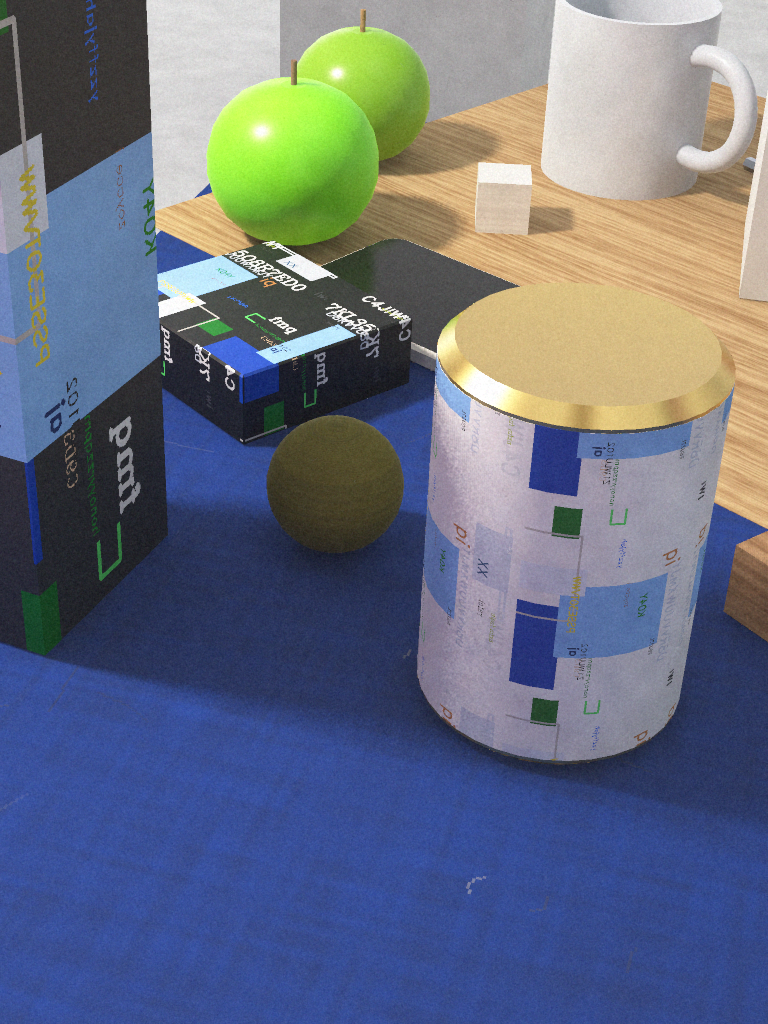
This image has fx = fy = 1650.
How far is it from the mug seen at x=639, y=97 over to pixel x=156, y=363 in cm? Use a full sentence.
The segment joining the mug seen at x=639, y=97 and pixel x=156, y=363 has a length of 34.5 cm.
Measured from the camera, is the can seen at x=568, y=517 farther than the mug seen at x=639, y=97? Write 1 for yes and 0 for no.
0
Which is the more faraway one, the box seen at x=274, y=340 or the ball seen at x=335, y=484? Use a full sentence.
Of the box seen at x=274, y=340 and the ball seen at x=335, y=484, the more remote from the camera is the box.
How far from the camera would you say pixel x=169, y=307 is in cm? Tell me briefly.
From the lens, pixel x=169, y=307 is about 59.7 cm away.
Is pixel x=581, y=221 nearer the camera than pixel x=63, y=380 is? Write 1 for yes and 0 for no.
0
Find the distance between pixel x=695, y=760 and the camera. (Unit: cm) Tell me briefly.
In camera coordinates, pixel x=695, y=760 has a depth of 44.4 cm.
